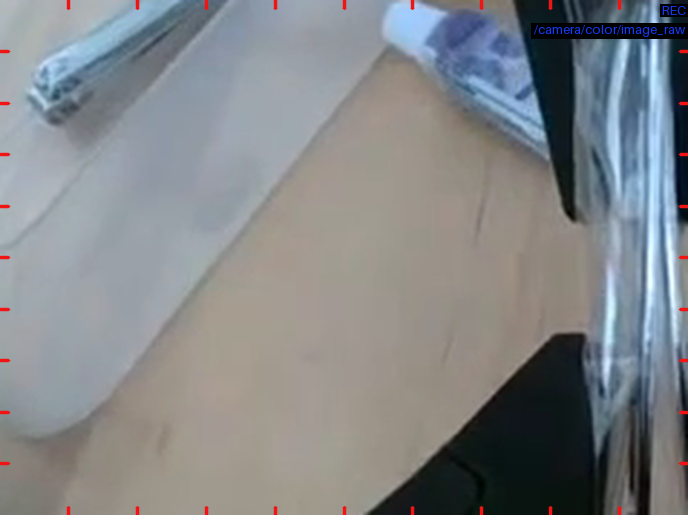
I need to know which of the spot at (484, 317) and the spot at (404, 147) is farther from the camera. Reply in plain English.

My answer is the spot at (404, 147).

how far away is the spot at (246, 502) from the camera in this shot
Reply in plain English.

About 23.3 cm.

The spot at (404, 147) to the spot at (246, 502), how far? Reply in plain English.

I get 10.5 cm.

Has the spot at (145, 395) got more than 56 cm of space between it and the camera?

no

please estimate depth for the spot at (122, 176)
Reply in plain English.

About 25.3 cm.

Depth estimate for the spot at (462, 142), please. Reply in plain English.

26.4 cm.

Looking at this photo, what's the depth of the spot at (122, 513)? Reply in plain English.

I'd say 24.8 cm.

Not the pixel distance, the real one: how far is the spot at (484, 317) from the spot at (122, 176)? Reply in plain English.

I get 9.9 cm.

